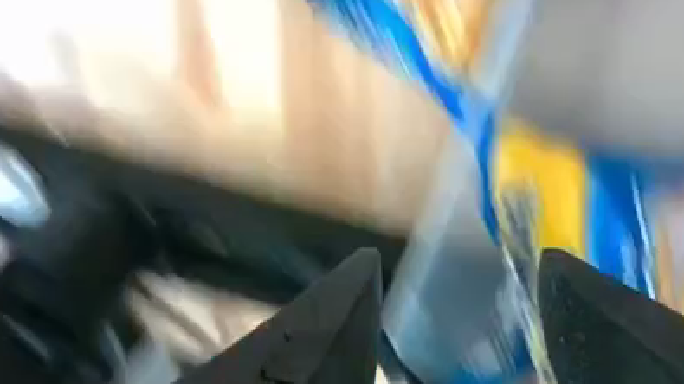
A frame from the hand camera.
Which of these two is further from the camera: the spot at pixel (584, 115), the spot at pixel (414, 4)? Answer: The spot at pixel (584, 115).
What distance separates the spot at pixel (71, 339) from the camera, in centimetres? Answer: 25.0 cm.
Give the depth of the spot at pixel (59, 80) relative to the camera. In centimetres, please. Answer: 26.8 cm.
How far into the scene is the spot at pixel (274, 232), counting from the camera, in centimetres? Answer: 26.0 cm.
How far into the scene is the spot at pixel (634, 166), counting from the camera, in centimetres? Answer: 17.2 cm.
